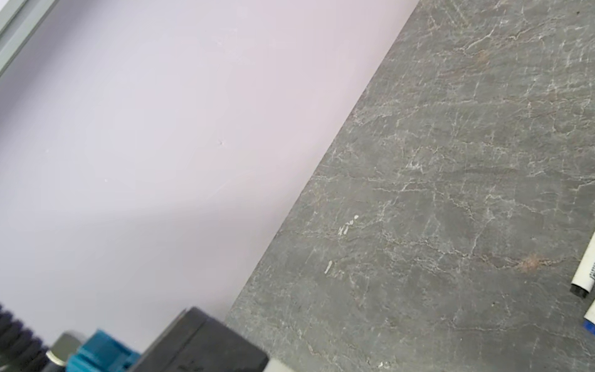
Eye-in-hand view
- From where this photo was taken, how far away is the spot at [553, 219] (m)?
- The spot at [553, 219] has a depth from the camera of 0.322 m.
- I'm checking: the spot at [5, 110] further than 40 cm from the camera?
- yes
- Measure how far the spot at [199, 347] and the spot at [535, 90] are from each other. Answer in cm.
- The Euclidean distance from the spot at [199, 347] to the spot at [535, 90] measures 42.0 cm.
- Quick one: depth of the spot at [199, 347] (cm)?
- The range from the camera to the spot at [199, 347] is 11.3 cm.
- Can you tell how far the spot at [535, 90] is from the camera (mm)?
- Looking through the camera, the spot at [535, 90] is about 403 mm away.
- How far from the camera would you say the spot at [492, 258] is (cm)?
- Measured from the camera, the spot at [492, 258] is 35.3 cm away.
